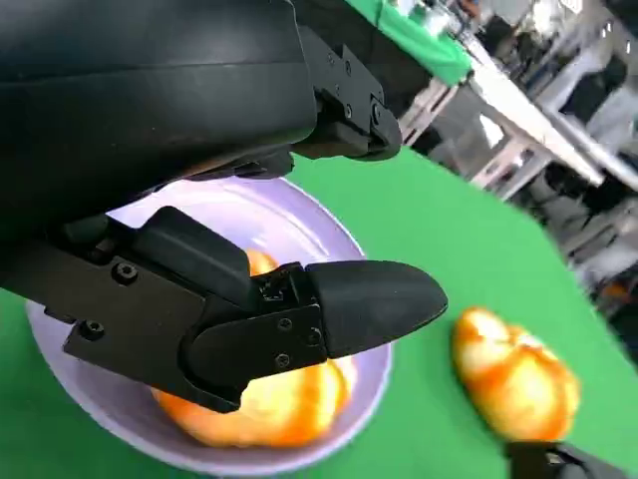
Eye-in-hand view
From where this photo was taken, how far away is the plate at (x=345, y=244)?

approximately 28.5 cm

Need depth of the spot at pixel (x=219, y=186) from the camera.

approximately 27.2 cm

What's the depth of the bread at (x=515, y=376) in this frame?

approximately 26.5 cm

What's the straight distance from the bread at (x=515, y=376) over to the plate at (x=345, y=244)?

approximately 14.7 cm

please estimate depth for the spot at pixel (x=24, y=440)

approximately 14.4 cm

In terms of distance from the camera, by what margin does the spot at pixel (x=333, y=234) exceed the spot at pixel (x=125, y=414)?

approximately 14.2 cm

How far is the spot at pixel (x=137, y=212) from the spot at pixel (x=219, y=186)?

approximately 6.1 cm

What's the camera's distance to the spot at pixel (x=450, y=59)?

approximately 92.0 cm

